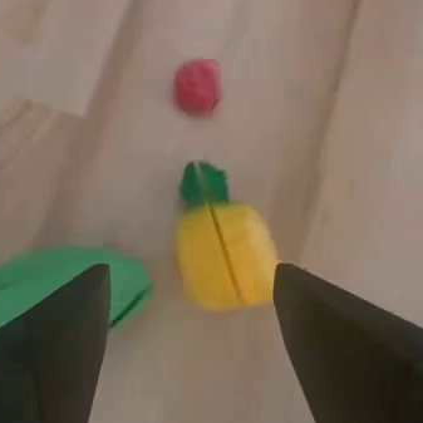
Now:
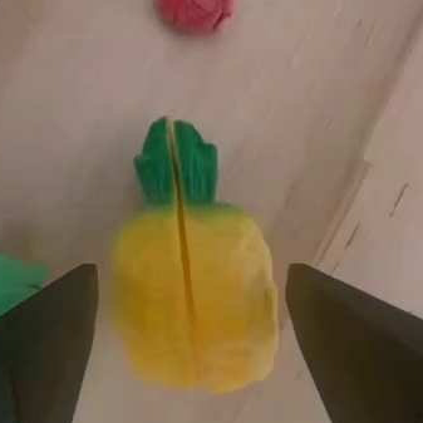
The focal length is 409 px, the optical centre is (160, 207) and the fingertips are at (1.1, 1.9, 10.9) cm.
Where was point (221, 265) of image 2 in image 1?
[241, 232]
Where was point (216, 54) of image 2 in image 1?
[216, 122]
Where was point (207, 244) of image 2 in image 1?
[230, 221]
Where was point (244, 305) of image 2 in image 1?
[257, 252]
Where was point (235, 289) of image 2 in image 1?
[250, 244]
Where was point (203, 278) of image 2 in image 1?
[232, 239]
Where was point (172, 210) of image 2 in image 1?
[206, 208]
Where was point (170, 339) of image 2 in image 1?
[217, 281]
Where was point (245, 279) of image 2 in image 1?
[256, 239]
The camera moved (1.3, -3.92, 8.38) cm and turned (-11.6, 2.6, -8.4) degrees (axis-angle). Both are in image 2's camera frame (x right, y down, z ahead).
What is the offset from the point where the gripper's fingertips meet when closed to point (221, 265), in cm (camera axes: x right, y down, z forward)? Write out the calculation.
In image 1: (241, 232)
Lens distortion: small
Corrected for the turn = (241, 232) rotated by (11.6, -2.6, 8.4) degrees = (224, 159)
Shift in y = 159 - 265 = -106 px
Pixels from centre = 159 - 207 = -48 px
Depth = (focal length * move down - pixels from centre * move ahead) / shift = (409 * (-3.92) - (-48) * 8.38) / (-106) = (-1603.28 - (-402.24)) / (-106) = -1201.04 / (-106) = 11.3 cm
Right of the camera = (x - centre x) * depth / focal length = (221 - 160) * 11.3 / 409 = 1.7 cm
Down from the camera = (y - centre y) * depth / focal length = (265 - 207) * 11.3 / 409 = 1.6 cm
Offset = (right, down, depth) - fingertips = (1.7, 1.6, 11.3) - (1.1, 1.9, 10.9) = (0.6, -0.3, 0.4) cm
Between the fingers? yes
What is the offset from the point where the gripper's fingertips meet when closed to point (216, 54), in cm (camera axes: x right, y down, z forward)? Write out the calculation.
In image 1: (216, 122)
Lens distortion: small, but the parallax is too slight for a reliable depth
Depth by eye: about 14.3 cm
Right of the camera = (x - centre x) * depth / focal length = (216 - 160) * 14.3 / 409 = 2.0 cm
Down from the camera = (y - centre y) * depth / focal length = (54 - 207) * 14.3 / 409 = -5.3 cm
Offset = (right, down, depth) - fingertips = (2.0, -5.3, 14.3) - (1.1, 1.9, 10.9) = (0.9, -7.2, 3.4) cm
Between the fingers? no
